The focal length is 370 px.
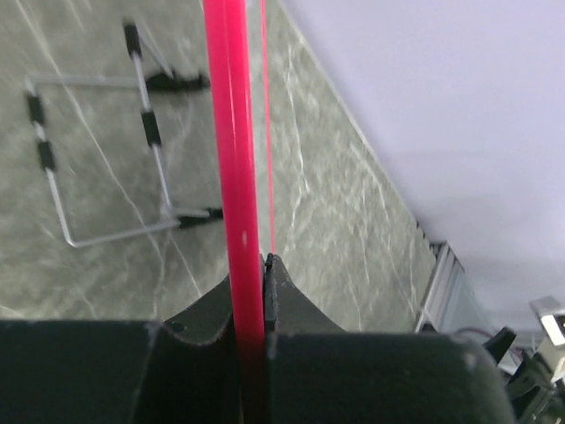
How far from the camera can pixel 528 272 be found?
71.6 cm

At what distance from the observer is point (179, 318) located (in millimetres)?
82

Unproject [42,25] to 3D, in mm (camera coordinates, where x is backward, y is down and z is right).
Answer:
(-331, -170, -219)

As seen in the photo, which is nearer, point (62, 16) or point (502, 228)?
point (62, 16)

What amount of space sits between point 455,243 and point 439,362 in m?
0.811

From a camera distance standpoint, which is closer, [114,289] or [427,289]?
[114,289]

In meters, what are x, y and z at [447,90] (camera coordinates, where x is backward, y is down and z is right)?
(-0.571, -0.189, 0.257)

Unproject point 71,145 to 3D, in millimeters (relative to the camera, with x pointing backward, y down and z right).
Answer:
(-328, -60, -191)

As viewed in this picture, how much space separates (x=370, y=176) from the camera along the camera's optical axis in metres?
0.635

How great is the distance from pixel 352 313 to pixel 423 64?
0.394m

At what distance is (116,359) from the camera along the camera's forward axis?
32 millimetres

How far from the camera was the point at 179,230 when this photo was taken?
38.2 centimetres

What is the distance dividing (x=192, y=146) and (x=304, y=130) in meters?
0.193

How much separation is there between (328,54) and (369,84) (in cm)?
8.5

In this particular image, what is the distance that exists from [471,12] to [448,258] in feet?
1.517

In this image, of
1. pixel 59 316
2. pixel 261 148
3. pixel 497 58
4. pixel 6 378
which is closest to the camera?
pixel 6 378

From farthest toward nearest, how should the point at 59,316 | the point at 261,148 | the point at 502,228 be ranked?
the point at 502,228 > the point at 261,148 > the point at 59,316

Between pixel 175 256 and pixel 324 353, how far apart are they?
362 mm

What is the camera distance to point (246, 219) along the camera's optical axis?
0.068 m

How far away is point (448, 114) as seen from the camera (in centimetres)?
59.4

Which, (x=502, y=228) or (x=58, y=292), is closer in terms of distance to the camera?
(x=58, y=292)

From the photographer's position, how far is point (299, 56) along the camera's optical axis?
56.7 cm

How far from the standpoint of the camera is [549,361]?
1.166ft
